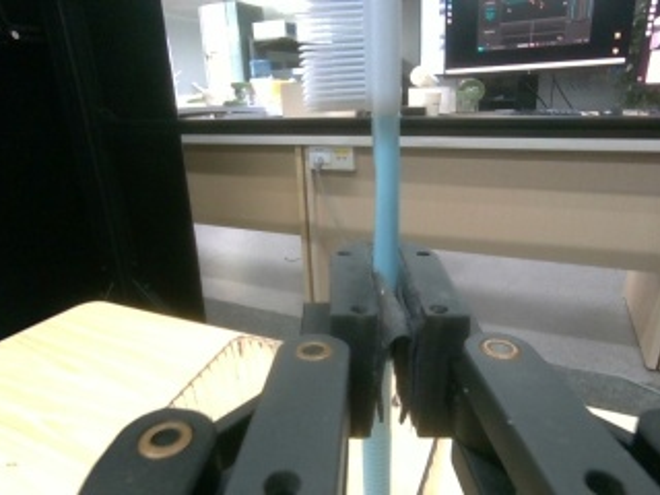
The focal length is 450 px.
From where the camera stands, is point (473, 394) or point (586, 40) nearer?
point (473, 394)

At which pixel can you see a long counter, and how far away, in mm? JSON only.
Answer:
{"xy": [562, 133], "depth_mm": 811}

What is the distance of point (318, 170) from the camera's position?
1.506 m

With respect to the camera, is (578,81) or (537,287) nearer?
(578,81)

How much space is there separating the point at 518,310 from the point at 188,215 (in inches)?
48.50

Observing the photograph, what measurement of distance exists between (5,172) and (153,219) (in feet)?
1.201

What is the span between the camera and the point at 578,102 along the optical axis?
5.155 ft

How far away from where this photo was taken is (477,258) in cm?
217.0

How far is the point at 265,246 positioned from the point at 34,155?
1427mm

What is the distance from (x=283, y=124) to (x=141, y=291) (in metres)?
0.725

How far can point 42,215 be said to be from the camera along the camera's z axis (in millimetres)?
1204

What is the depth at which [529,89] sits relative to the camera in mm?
1578

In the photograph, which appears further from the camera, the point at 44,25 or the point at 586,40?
the point at 586,40

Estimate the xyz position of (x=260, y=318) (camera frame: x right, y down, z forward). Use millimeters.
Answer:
(-268, 278, 1753)

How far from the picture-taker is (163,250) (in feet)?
4.372

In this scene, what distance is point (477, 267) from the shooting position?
2083mm

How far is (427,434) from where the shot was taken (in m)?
0.082

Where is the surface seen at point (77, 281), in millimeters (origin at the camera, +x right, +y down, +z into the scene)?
(-739, 100, 1315)
